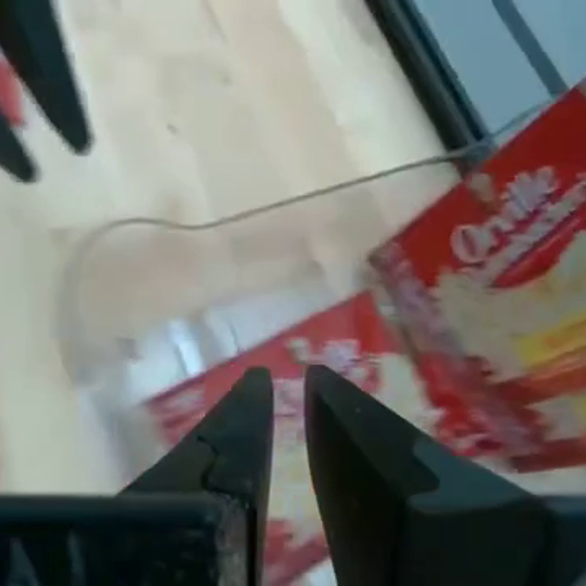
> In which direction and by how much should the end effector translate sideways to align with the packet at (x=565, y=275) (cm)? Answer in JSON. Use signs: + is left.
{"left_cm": -12.0}
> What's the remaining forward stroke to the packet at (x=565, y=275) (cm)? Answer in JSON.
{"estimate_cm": 10.0}
